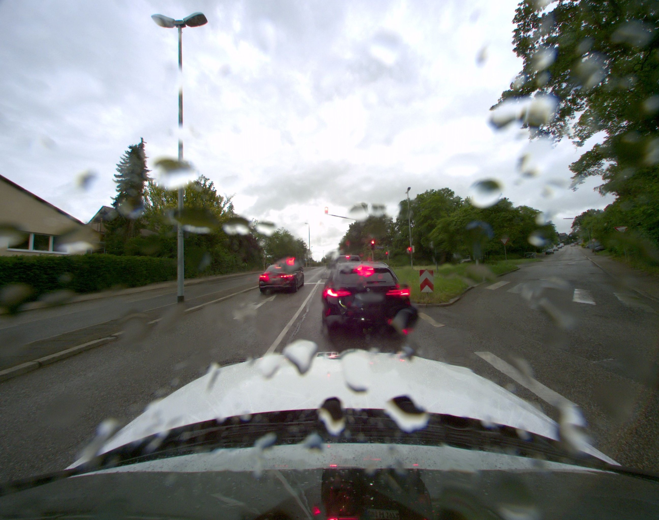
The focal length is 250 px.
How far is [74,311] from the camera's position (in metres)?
9.39

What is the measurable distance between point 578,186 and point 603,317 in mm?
25182

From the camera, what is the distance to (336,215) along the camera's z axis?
66.9 feet

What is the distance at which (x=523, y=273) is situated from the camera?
56.4 feet

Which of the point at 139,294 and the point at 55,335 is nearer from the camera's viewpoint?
the point at 55,335

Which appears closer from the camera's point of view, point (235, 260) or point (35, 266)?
point (35, 266)

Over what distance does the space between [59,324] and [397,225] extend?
51701mm

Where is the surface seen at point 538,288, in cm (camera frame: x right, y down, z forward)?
(858, 125, 1033)

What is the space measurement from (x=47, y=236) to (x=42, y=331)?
20853 millimetres

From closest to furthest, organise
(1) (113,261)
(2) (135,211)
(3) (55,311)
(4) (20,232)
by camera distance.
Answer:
(3) (55,311), (1) (113,261), (4) (20,232), (2) (135,211)

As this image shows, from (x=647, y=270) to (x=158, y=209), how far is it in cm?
3573

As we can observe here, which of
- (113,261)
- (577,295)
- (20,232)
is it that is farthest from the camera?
(20,232)

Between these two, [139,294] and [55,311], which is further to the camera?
[139,294]

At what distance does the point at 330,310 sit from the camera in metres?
4.77

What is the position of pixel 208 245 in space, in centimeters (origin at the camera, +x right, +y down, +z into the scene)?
(-1483, -156, 2905)

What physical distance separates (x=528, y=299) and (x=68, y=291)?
21.4 m

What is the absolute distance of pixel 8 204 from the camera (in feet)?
58.1

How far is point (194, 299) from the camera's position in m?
10.0

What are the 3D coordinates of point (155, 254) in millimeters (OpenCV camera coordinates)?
(-16425, -403, 22679)

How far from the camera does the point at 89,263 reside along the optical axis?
14516 millimetres

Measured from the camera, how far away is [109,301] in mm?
11872

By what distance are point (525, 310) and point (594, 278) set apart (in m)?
10.3

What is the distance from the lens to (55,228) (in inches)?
785
